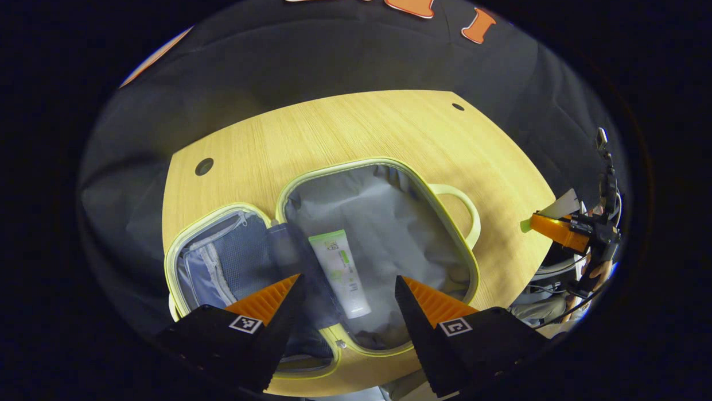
- nearer item, the spot at pixel (413, 101) vs the spot at pixel (214, 165): spot at pixel (214, 165)
- viewer distance to the spot at pixel (280, 195) (inches): 9.9
- est. distance the spot at pixel (251, 91) to the spot at pixel (485, 151) (inches): 27.4
- the spot at pixel (251, 91) distance from viewpoint (inches): 13.0
